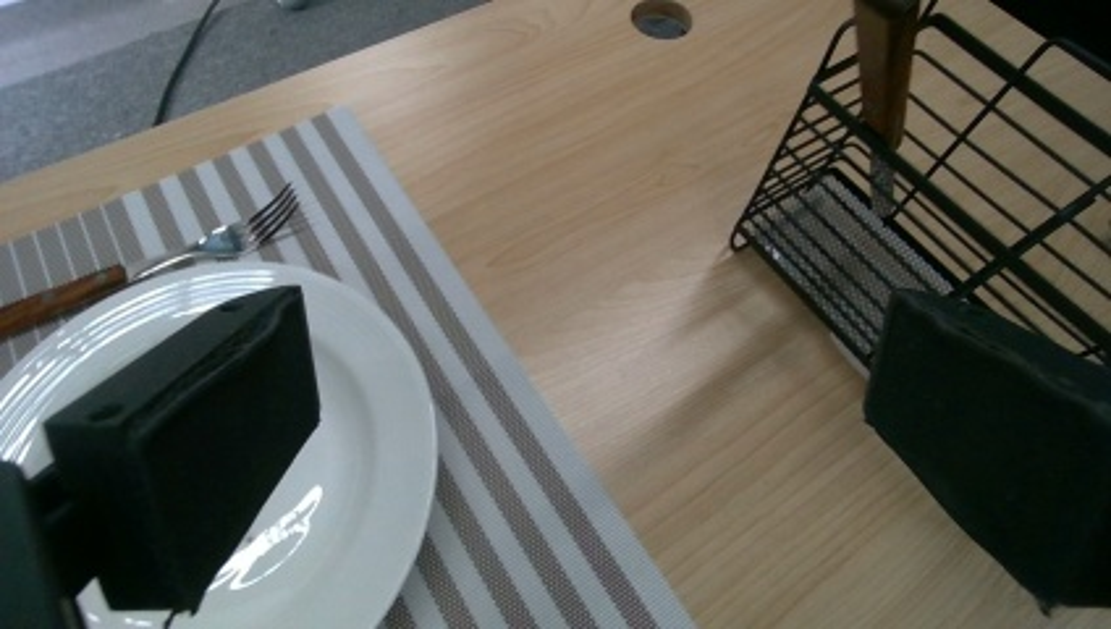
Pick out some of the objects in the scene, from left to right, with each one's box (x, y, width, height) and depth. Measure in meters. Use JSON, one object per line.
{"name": "white plate", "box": [0, 262, 438, 367], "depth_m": 0.255}
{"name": "striped placemat", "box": [0, 107, 692, 522], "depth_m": 0.271}
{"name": "fork with wooden handle", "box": [0, 183, 299, 155], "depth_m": 0.335}
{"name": "black wire basket", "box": [731, 10, 380, 357], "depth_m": 0.376}

